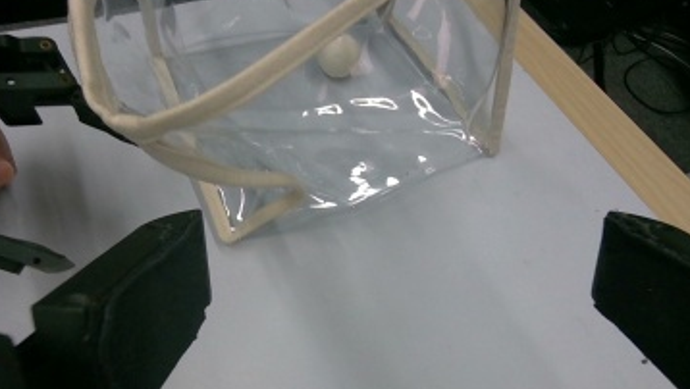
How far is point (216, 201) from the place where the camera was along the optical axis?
313mm

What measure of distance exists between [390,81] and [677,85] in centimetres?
154.5

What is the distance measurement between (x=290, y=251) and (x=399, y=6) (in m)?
0.30

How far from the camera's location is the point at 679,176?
0.41m

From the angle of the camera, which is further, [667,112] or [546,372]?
[667,112]

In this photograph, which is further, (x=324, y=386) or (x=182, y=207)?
(x=182, y=207)

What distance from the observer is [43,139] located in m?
0.34

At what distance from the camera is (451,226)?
13.03 inches

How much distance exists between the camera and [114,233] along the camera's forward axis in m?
0.30

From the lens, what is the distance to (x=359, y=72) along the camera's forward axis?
411 millimetres

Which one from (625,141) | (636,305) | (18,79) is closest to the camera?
(636,305)

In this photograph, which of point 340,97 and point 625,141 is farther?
point 625,141

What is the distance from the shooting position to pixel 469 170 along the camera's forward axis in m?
0.36

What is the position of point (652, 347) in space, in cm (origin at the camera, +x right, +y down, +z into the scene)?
(5.8, 2.9, 7.5)

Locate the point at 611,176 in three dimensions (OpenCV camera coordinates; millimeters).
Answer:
(247, -17, 374)

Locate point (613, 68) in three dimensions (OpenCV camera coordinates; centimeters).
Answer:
(95.7, -45.0, 144.3)

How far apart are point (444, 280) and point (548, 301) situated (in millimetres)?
81

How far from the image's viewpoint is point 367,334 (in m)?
0.28

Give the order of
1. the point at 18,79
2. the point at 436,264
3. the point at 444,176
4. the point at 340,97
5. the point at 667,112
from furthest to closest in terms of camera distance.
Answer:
the point at 667,112 > the point at 340,97 > the point at 444,176 > the point at 436,264 > the point at 18,79

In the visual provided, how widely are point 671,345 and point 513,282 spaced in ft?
0.83

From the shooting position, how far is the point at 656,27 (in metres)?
1.55

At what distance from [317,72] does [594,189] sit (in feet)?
0.91

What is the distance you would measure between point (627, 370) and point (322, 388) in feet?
0.70
